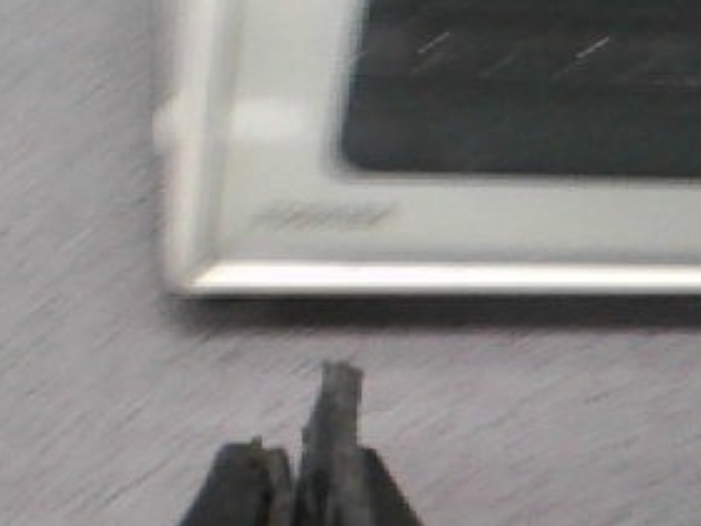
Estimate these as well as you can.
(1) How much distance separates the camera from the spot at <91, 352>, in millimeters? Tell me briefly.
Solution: 385mm.
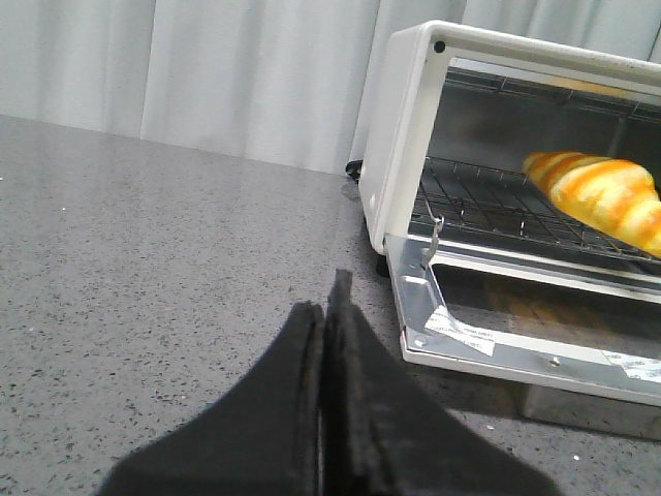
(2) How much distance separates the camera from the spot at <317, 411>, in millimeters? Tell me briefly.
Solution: 92mm.
